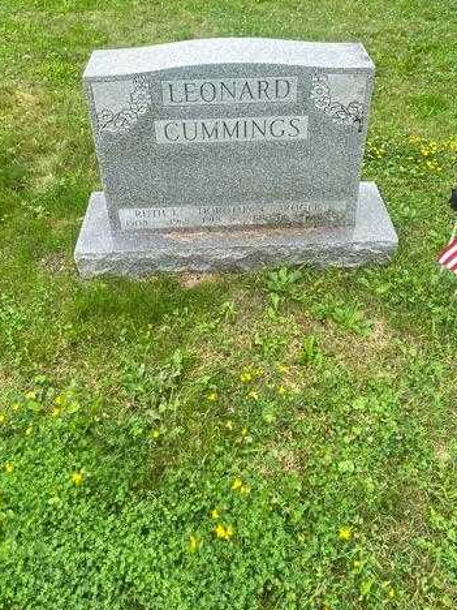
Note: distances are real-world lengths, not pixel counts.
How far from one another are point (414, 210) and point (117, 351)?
253 centimetres

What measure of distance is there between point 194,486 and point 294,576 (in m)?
0.63

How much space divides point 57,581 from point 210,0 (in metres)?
7.97

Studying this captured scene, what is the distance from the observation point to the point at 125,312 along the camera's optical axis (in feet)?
13.2

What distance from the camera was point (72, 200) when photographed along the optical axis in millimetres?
4885

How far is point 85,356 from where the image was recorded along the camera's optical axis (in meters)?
3.82

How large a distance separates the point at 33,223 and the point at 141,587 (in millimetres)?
2794

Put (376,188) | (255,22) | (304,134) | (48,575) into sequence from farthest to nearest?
(255,22) > (376,188) > (304,134) > (48,575)

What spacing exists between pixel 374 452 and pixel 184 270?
178 centimetres

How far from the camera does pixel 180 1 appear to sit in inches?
330

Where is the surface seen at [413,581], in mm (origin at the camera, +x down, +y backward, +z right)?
(1193, -2921, 827)

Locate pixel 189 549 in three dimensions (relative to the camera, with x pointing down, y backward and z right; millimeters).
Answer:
(1085, -3020, -175)

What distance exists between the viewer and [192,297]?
4.13m

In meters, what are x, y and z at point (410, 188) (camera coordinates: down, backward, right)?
(-0.99, -4.91, 1.53)

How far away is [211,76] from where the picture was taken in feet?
11.1

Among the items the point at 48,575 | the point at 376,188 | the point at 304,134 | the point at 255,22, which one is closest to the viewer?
the point at 48,575

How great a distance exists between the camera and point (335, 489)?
3201mm

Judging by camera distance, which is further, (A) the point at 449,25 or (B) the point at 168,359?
(A) the point at 449,25

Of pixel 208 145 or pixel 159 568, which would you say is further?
pixel 208 145

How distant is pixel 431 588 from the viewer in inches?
114

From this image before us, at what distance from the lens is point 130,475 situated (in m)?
3.29

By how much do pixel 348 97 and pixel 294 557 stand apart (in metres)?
2.52
